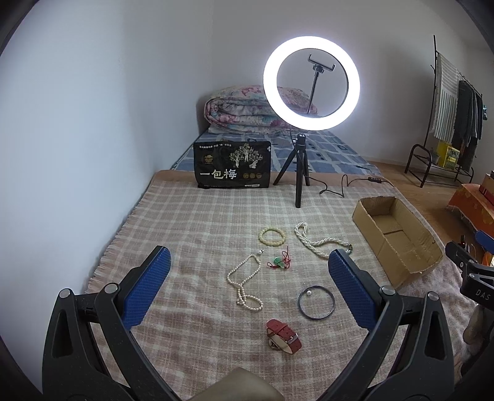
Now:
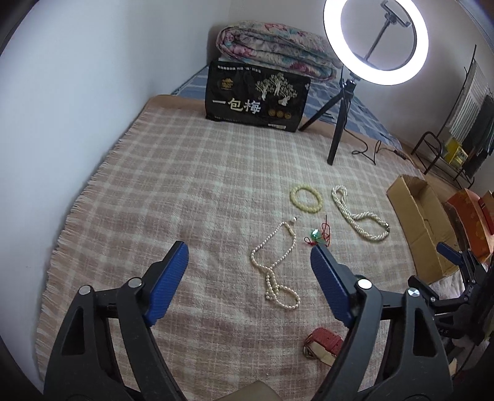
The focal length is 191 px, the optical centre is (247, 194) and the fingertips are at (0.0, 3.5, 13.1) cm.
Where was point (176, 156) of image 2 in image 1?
[177, 218]
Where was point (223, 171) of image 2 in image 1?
[209, 225]
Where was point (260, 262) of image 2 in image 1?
[233, 281]
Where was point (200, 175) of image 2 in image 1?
[193, 229]
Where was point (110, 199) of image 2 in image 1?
[133, 246]
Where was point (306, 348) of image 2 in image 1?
[270, 340]
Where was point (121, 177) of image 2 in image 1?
[139, 233]
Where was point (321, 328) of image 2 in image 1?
[273, 319]
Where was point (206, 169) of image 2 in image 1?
[198, 225]
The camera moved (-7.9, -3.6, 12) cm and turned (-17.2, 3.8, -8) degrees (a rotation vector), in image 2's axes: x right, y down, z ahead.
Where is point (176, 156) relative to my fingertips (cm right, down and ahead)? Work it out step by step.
Same point in image 1: (177, 218)
Lens distortion: too large to triangulate
Estimated depth ≈ 32.2 cm
Right of the camera ≈ -12.8 cm
Down from the camera ≈ -6.8 cm
Offset = (right, down, depth) − fingertips = (-12.8, -6.8, 32.2) − (0.0, 3.5, 13.1) = (-12.8, -10.3, 19.1) cm
Between the fingers? no
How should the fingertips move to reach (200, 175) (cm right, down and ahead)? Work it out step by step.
Same point in image 1: (193, 229)
Lens distortion: too large to triangulate
Estimated depth ≈ 30.2 cm
Right of the camera ≈ -7.7 cm
Down from the camera ≈ -3.1 cm
Offset = (right, down, depth) − fingertips = (-7.7, -3.1, 30.2) − (0.0, 3.5, 13.1) = (-7.7, -6.6, 17.1) cm
Between the fingers? no
